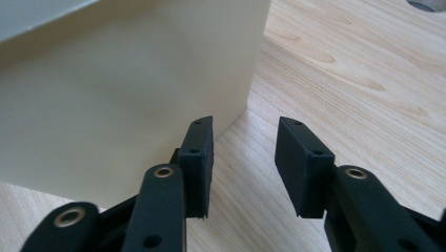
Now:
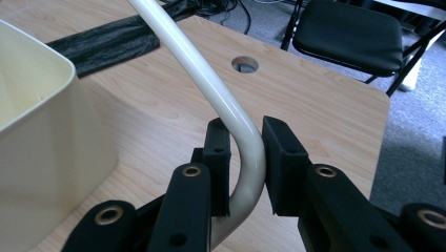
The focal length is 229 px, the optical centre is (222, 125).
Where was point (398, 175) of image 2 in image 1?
out of view
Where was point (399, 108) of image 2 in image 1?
out of view
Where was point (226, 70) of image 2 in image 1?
[397, 5]
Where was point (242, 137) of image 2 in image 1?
moved
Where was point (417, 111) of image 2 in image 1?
out of view
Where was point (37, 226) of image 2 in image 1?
hidden
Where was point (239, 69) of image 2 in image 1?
[414, 7]
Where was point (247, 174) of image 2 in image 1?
moved
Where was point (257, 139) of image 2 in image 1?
moved
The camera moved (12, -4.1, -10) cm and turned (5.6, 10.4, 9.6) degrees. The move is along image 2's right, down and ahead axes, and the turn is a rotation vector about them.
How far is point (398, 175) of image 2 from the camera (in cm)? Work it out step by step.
Match in image 1: out of view, so can't triangulate
Estimated depth ~ 98.8 cm
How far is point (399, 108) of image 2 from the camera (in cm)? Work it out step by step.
Match in image 1: out of view, so can't triangulate
Estimated depth ~ 122.6 cm
